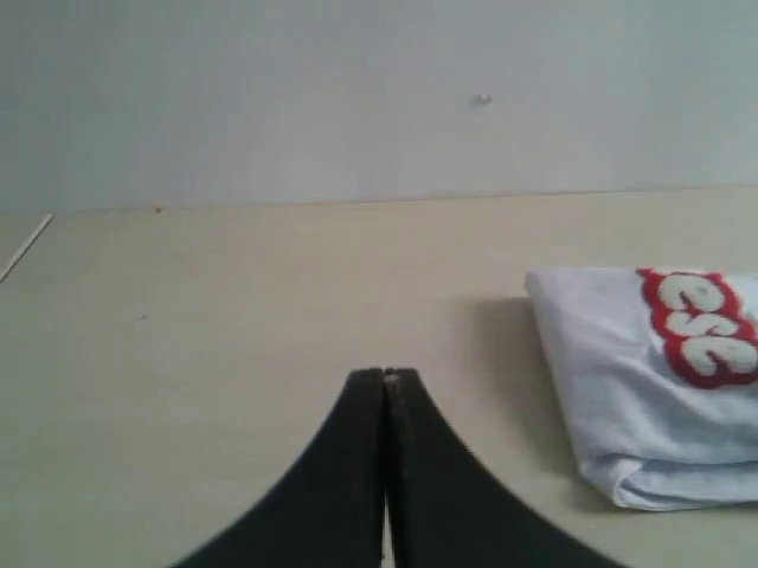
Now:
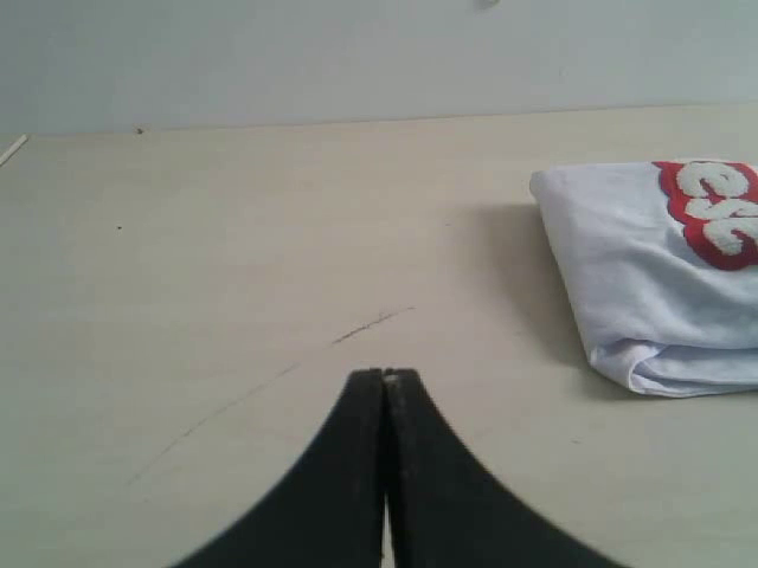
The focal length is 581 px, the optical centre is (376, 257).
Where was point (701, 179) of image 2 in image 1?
[681, 292]
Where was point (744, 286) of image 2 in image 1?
[719, 406]
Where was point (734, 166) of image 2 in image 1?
[712, 278]
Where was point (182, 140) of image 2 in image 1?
[197, 220]
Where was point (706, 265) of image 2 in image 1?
[684, 383]
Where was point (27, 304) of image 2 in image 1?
[57, 400]
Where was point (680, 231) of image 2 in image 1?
[660, 348]
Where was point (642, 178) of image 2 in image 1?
[626, 287]
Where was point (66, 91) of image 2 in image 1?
[89, 174]
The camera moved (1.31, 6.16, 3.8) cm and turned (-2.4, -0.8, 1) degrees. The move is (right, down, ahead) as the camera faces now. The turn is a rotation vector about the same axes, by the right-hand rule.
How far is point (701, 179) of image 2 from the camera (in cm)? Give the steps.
In image 1: (681, 292)
Lens distortion: small
With the camera's turn undone = (681, 292) rotated by (2.4, 0.8, -1) degrees = (691, 262)
Disparity in y = 262 - 179 = 83 px
Pixels from centre = 262 - 257 = 5 px
Depth = (focal length · move down - pixels from centre · move ahead) / disparity = (581 · 6.16 - 5 · 3.8) / 83 = (3578.96 - 19) / 83 = 3559.96 / 83 = 42.9 cm
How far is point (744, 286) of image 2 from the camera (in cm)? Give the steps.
In image 1: (719, 406)
Lens distortion: small
With the camera's turn undone = (719, 406) rotated by (2.4, 0.8, -1) degrees = (729, 375)
Disparity in y = 375 - 286 = 89 px
Pixels from centre = 375 - 257 = 118 px
Depth = (focal length · move down - pixels from centre · move ahead) / disparity = (581 · 6.16 - 118 · 3.8) / 89 = (3578.96 - 448.4) / 89 = 3130.56 / 89 = 35.2 cm
